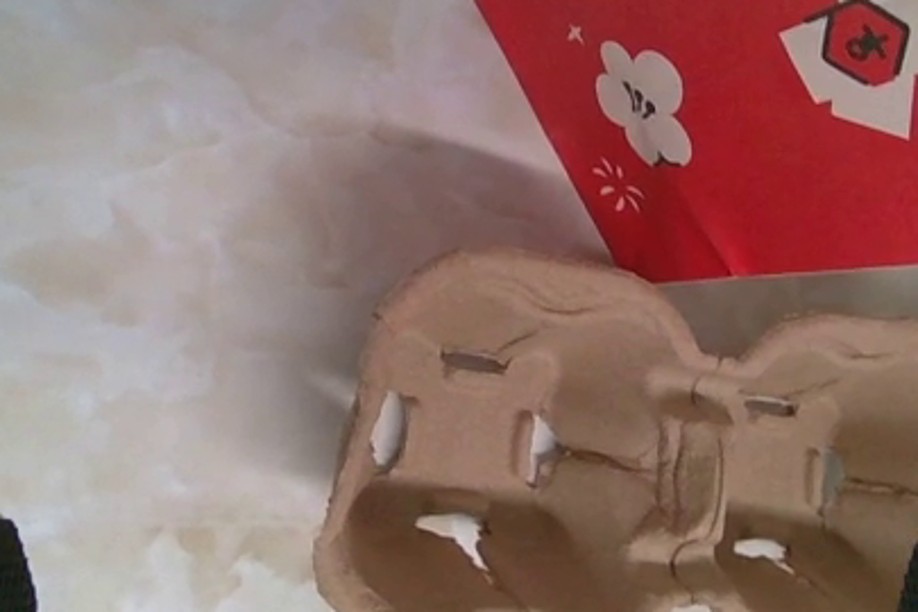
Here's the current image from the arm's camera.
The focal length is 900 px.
how far ahead of the gripper tips is the carrier near (x=656, y=479) along its axis
Answer: approximately 126 mm
To grab the carrier near (x=656, y=479), do I steer left or right?
Answer: right
